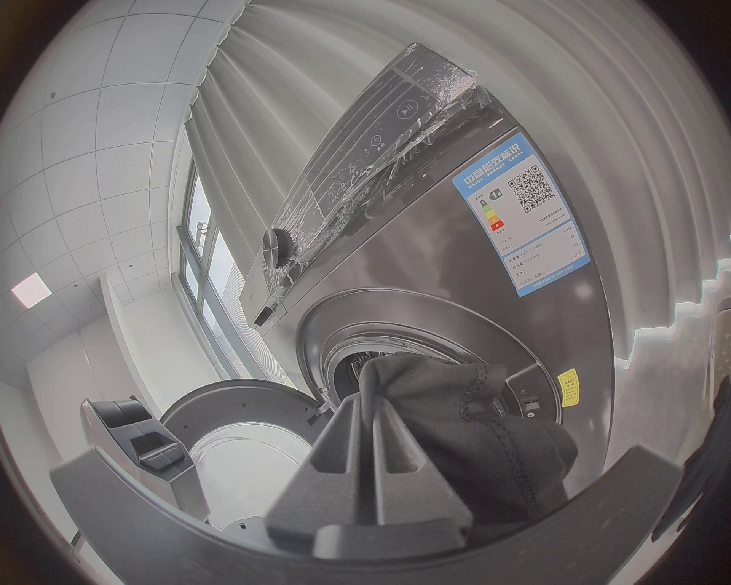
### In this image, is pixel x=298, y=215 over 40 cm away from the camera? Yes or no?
No.

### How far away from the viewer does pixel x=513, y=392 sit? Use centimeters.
That's 17.5 cm.

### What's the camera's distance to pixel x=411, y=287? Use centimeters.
Somewhere near 19.0 cm.

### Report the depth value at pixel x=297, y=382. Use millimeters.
The camera is 452 mm from pixel x=297, y=382.

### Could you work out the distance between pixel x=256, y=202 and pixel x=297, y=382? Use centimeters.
Roughly 85.9 cm.

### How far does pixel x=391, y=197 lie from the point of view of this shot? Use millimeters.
Its depth is about 162 mm.

